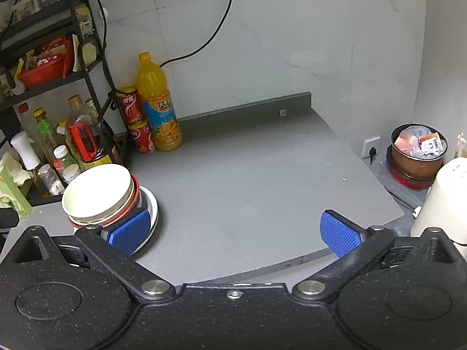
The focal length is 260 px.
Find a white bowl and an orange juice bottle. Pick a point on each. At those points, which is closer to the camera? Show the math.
White bowl: at (103, 187), depth ≈ 45.9 cm
Orange juice bottle: at (151, 80), depth ≈ 61.6 cm
Comparison: 45.9 < 61.6
Answer: white bowl
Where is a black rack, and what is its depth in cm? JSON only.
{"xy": [64, 22], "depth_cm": 52.1}
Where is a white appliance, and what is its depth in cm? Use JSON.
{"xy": [452, 200], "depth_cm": 44.0}
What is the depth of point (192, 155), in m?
0.705
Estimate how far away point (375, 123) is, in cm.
95.6
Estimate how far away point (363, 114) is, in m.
0.915
